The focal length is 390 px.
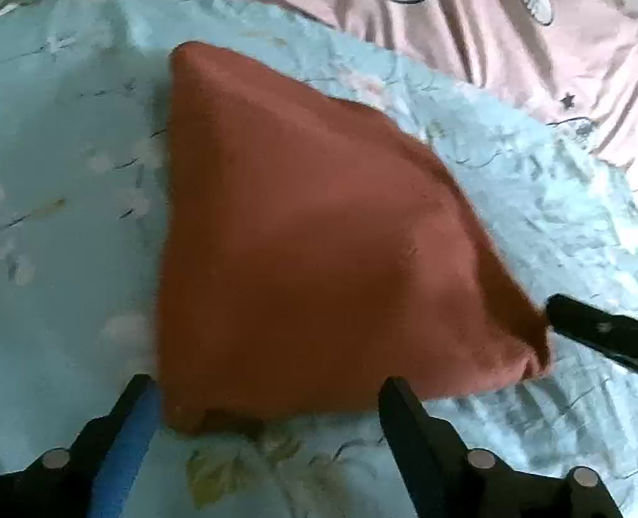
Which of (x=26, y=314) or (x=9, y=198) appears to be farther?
(x=9, y=198)

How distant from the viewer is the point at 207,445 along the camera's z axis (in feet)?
0.449

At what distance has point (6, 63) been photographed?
26.0 cm

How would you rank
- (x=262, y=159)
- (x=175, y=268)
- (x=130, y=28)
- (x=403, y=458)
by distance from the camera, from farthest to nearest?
(x=130, y=28) > (x=262, y=159) > (x=175, y=268) > (x=403, y=458)

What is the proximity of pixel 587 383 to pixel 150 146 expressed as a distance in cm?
38.1

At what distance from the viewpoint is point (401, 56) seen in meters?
0.569

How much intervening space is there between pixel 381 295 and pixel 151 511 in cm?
14.0

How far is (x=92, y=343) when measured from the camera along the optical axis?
0.478 ft

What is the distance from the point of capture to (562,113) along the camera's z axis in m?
0.674

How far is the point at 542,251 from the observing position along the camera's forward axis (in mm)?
375

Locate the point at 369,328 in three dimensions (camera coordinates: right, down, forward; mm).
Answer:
(23, 30, 171)

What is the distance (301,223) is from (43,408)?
149 mm

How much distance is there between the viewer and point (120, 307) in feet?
0.538

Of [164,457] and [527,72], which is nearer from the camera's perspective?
[164,457]

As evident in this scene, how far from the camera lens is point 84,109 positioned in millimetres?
257

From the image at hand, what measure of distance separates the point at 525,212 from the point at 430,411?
1.109 feet

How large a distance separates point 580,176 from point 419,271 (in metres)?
0.602

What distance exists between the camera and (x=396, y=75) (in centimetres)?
53.4

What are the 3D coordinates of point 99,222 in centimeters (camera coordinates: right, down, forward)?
(-12.3, -2.2, 19.5)

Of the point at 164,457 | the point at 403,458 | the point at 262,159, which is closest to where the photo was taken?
the point at 403,458

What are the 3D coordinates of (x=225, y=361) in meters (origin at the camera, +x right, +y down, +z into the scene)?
(-0.034, 0.038, 0.137)

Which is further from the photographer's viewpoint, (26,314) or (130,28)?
(130,28)

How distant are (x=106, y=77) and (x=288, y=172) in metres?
0.225
